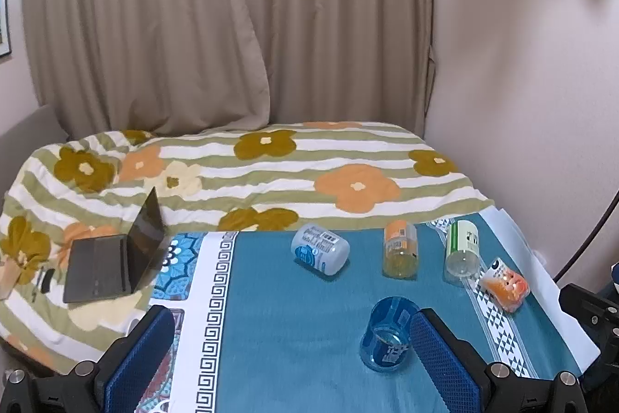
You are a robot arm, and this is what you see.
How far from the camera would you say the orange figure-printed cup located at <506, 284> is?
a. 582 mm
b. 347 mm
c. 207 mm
b.

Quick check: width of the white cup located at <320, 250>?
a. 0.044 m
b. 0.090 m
b.

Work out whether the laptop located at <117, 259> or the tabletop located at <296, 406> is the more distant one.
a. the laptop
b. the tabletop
a.

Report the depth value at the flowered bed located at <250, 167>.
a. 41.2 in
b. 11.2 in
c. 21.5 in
a.

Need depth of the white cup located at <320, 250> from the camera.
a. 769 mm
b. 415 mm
b.

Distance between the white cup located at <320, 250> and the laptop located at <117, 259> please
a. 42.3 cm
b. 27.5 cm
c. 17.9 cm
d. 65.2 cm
d.

